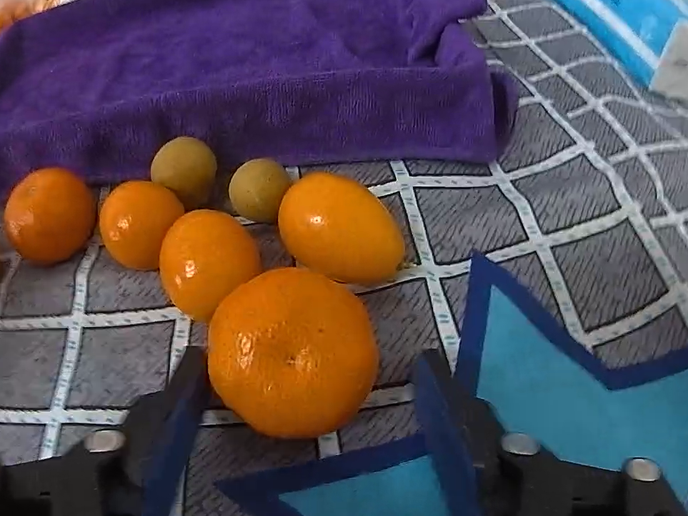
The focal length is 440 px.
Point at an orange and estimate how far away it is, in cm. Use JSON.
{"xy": [291, 344], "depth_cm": 9.6}
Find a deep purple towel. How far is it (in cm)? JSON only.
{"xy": [327, 56], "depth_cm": 22.3}
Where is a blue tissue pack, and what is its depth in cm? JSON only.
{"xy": [656, 33], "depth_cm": 17.4}
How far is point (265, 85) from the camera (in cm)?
15.9
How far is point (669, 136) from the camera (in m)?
0.165
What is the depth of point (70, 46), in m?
0.289
